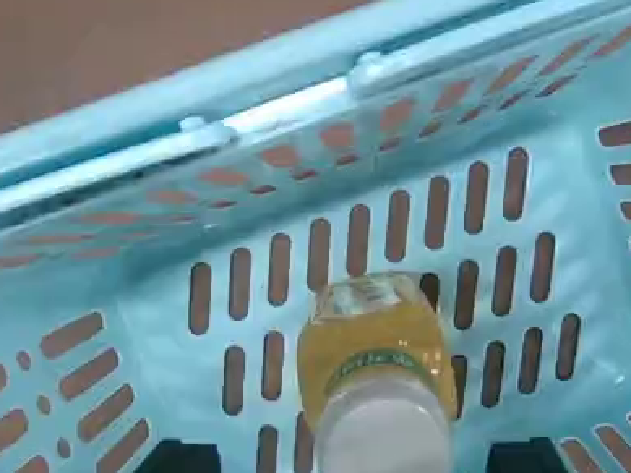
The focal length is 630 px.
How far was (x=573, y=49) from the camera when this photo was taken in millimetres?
183

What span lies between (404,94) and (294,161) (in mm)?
65

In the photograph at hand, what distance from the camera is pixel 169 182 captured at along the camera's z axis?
17.7 centimetres

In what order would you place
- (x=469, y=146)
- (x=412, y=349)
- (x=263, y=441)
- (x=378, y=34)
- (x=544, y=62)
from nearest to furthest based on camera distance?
1. (x=378, y=34)
2. (x=544, y=62)
3. (x=412, y=349)
4. (x=469, y=146)
5. (x=263, y=441)

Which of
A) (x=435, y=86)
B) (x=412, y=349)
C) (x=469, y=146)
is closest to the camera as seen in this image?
(x=435, y=86)

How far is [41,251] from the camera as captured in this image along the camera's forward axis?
0.741 feet

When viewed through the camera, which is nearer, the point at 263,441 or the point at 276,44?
the point at 276,44

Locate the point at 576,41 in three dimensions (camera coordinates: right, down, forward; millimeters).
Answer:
(74, -56, 172)

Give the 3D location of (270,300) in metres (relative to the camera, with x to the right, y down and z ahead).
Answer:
(-0.023, 0.034, 0.333)

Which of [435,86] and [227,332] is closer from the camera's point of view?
[435,86]

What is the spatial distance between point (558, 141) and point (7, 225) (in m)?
0.255

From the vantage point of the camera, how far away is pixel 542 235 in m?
0.321

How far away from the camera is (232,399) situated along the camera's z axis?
33.9cm

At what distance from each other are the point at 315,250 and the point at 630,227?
0.524ft

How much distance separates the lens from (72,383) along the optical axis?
27.9cm

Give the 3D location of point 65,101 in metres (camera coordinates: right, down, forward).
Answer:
(-0.123, -0.067, 0.333)

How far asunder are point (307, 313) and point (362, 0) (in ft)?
0.534

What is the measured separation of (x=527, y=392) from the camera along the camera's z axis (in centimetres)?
33.1

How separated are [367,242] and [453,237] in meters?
0.045

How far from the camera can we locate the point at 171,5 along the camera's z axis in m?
0.325

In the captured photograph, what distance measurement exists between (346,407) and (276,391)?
0.164m

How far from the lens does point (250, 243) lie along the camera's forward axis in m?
0.331

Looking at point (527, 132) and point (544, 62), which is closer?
point (544, 62)
